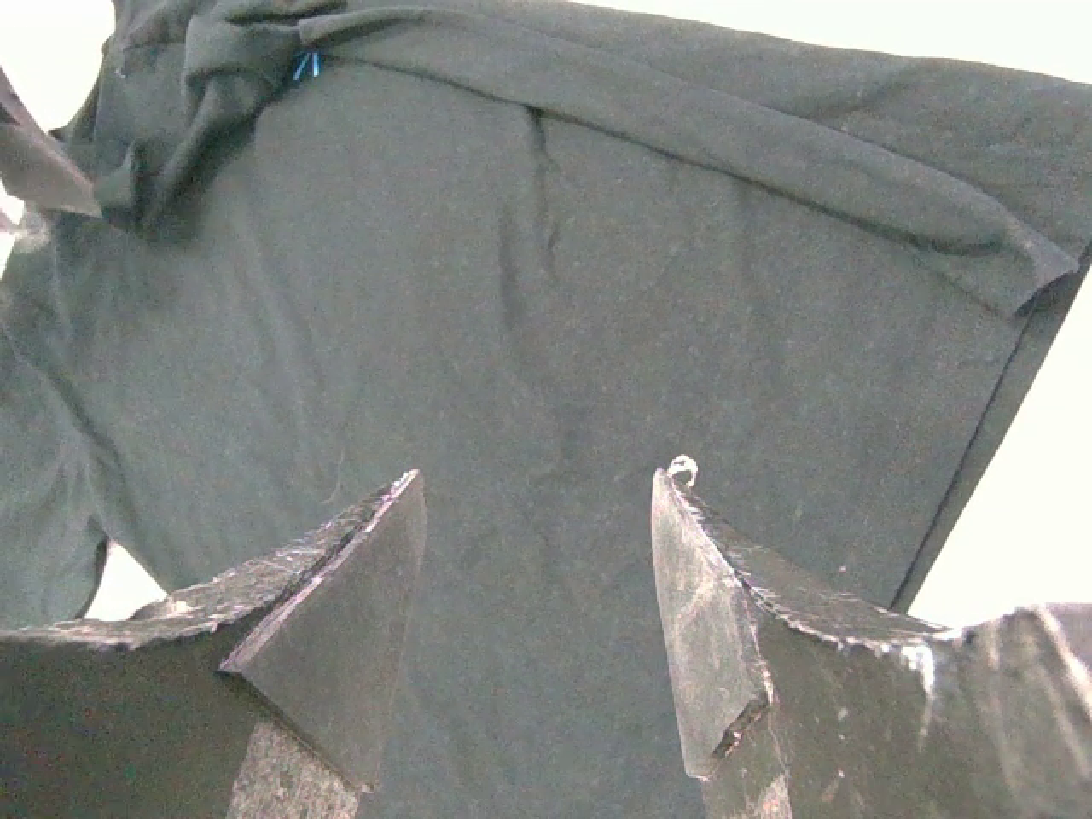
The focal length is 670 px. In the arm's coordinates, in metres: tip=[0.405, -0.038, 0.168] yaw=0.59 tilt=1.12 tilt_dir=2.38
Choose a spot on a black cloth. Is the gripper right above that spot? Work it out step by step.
Black cloth: pixel (529, 255)
Going straight down, the gripper lands at: (701, 512)
Error right in the image ≈ -0.081 m
Error up in the image ≈ 0.130 m
Image right, in the arm's axes = (cos(yaw), sin(yaw)) = (cos(0.59), sin(0.59)) = (0.831, 0.556)
Image up, in the arm's axes = (-sin(yaw), cos(yaw)) = (-0.556, 0.831)
Move = error right · image right + error up · image up = -0.081 · (0.831, 0.556) + 0.130 · (-0.556, 0.831) = (-0.140, 0.063) m
Goal = tip + move = (0.405, -0.038) + (-0.140, 0.063) = (0.265, 0.025) m
Length of the move = √((-0.140)² + 0.063²) = 0.154 m
Lined up (within 0.02 m)? 0.154 ≥ 0.02, so no
